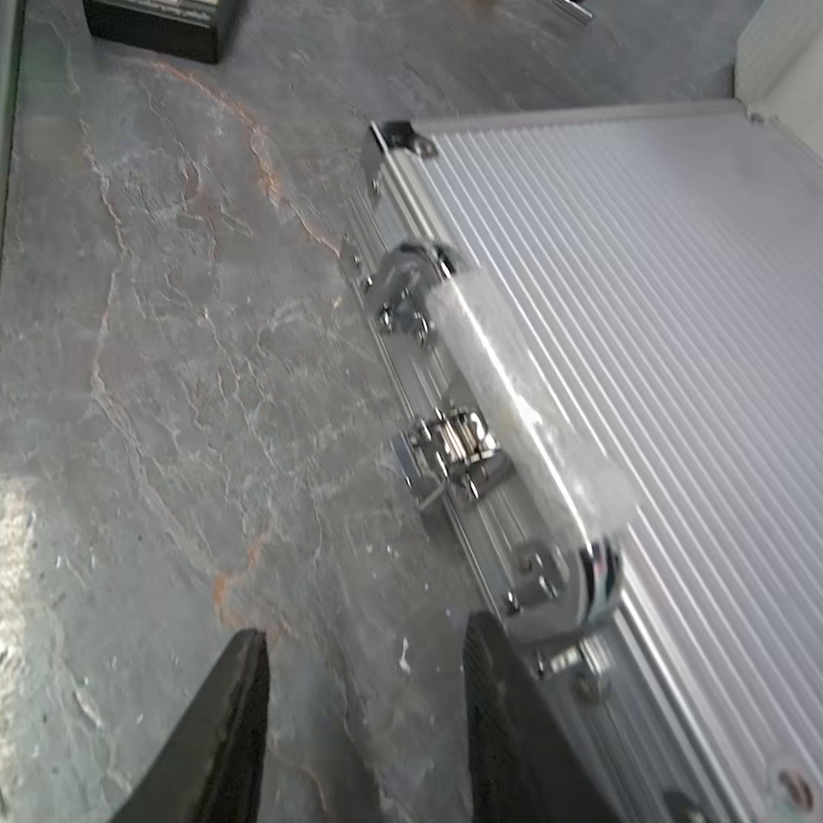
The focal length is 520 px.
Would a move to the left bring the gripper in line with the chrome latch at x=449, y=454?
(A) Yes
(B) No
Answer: B
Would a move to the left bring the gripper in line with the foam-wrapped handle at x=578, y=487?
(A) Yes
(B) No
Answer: B
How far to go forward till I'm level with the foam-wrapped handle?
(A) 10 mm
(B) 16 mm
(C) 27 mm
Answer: C
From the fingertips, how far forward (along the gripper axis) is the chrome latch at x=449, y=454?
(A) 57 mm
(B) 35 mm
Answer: A
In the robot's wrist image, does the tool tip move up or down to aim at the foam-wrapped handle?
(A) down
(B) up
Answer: B
